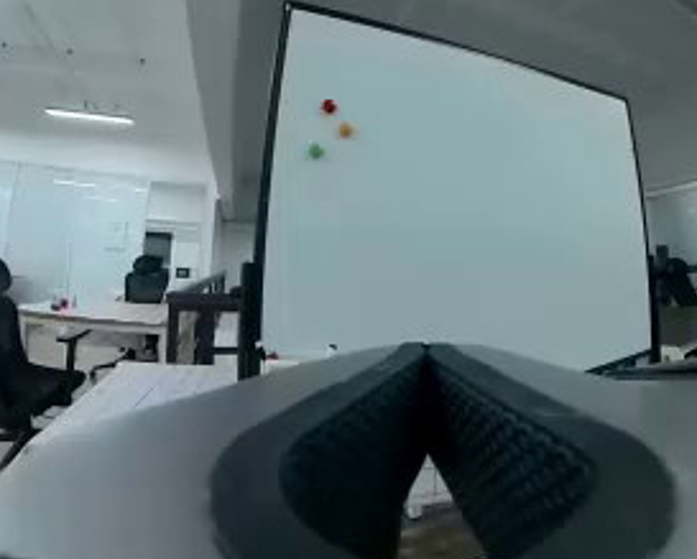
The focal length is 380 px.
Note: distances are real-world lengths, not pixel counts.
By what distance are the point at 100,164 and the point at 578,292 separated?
17.387 ft

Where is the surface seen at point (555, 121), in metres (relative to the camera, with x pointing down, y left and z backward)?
(-0.422, -0.576, -0.907)

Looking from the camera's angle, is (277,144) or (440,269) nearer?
(277,144)

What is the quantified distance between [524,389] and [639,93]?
18.367 feet

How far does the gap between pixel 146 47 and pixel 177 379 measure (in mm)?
3904

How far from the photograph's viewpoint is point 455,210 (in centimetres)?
82.1

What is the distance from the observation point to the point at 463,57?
0.816 metres

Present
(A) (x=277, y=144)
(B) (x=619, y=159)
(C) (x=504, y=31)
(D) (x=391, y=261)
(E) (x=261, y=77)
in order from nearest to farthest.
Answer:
(A) (x=277, y=144), (D) (x=391, y=261), (B) (x=619, y=159), (E) (x=261, y=77), (C) (x=504, y=31)

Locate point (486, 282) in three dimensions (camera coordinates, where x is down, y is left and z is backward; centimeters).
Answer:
(1.5, -30.8, -85.0)

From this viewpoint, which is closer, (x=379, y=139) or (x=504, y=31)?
(x=379, y=139)

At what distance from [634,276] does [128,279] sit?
3397 mm

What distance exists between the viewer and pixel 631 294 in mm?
1012

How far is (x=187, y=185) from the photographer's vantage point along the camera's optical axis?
475.9 centimetres

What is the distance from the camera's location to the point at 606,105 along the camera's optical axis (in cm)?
98.0

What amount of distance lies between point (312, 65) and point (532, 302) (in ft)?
2.464

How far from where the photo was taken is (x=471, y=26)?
278.9 cm

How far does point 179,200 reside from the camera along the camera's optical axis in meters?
4.745

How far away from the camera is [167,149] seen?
183.51 inches

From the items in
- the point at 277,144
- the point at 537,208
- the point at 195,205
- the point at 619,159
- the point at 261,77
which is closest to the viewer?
the point at 277,144

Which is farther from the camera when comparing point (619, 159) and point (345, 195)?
point (619, 159)

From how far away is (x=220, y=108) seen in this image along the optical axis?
7.690 ft

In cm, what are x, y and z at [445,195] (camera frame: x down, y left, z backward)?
(-18.0, -21.1, -81.3)

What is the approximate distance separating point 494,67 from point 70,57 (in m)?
5.110
